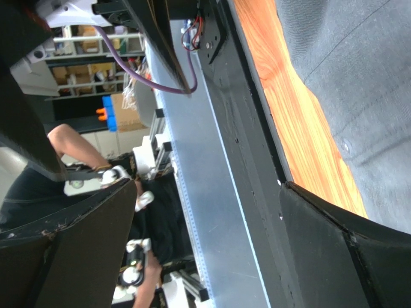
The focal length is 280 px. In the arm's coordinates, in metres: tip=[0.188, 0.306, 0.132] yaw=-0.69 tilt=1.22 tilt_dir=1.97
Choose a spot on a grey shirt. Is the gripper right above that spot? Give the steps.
Grey shirt: pixel (400, 96)
Going straight down, the gripper lands at: (350, 153)
Offset right in the image ≈ 0.026 m
Offset up in the image ≈ 0.044 m
Image right, in the arm's axes = (cos(yaw), sin(yaw)) = (cos(-0.69), sin(-0.69)) = (0.771, -0.637)
Image up, in the arm's axes = (-sin(yaw), cos(yaw)) = (0.637, 0.771)
Move = offset right × image right + offset up × image up = 0.026 × (0.771, -0.637) + 0.044 × (0.637, 0.771) = (0.048, 0.017) m
Goal = tip + move = (0.188, 0.306) + (0.048, 0.017) = (0.236, 0.323) m
Length of the move = √(0.048² + 0.017²) = 0.051 m
Lined up (within 0.02 m)? 0.051 ≥ 0.02, so no
